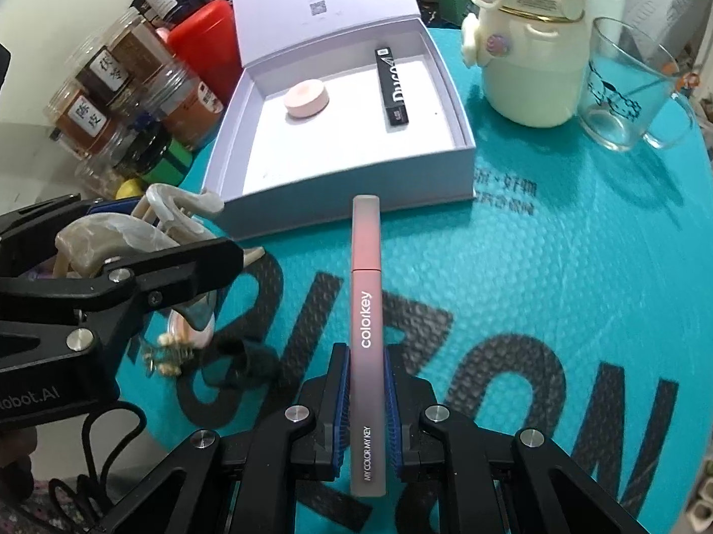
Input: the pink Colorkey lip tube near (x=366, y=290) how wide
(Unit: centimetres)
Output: Close to 1.3 centimetres.
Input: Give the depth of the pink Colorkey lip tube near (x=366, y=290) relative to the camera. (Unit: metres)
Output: The pink Colorkey lip tube near (x=366, y=290) sits about 0.126 metres away.
